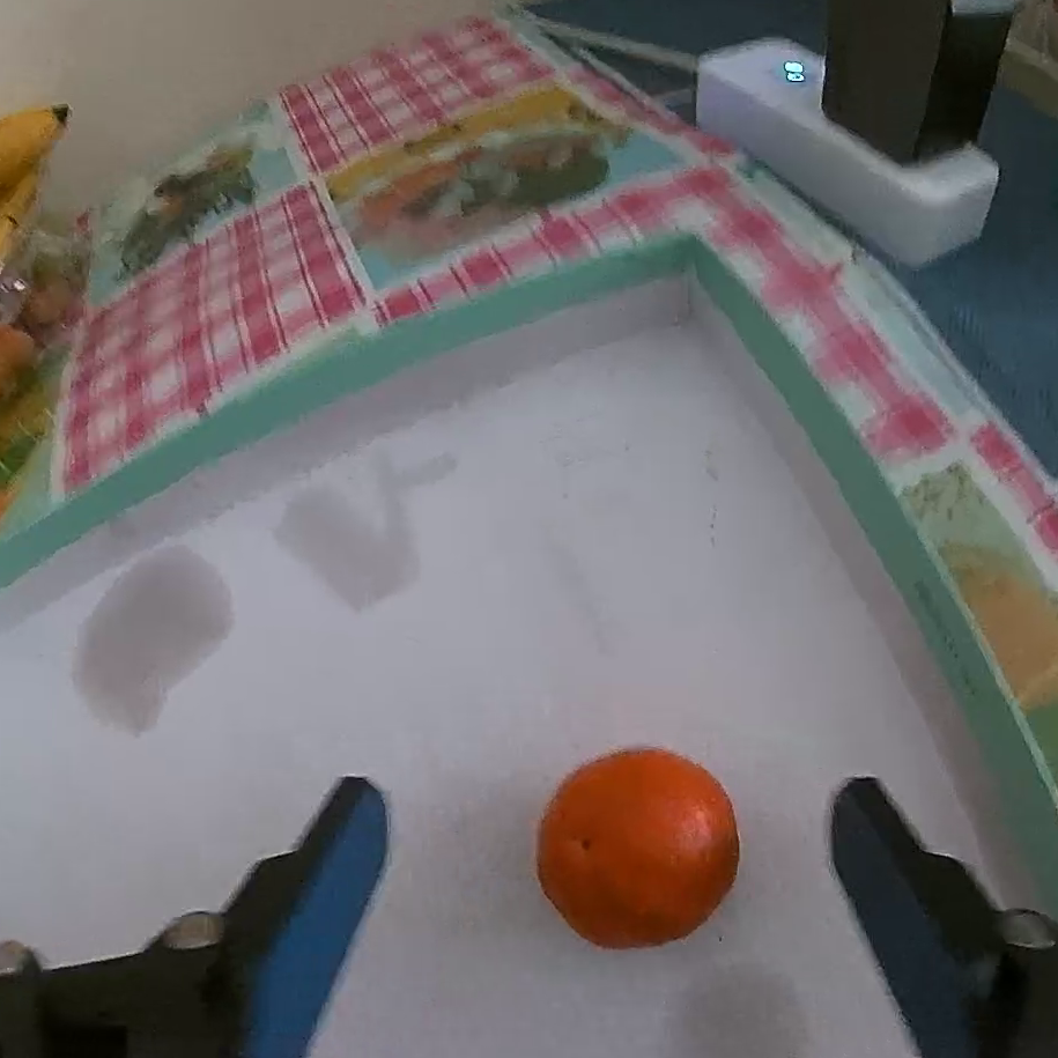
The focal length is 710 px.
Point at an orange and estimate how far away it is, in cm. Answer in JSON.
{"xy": [636, 837], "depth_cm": 11.0}
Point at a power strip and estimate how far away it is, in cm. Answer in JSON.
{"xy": [757, 91], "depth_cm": 19.9}
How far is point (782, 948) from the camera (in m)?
0.13
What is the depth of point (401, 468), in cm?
17.5
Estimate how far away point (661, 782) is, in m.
0.12
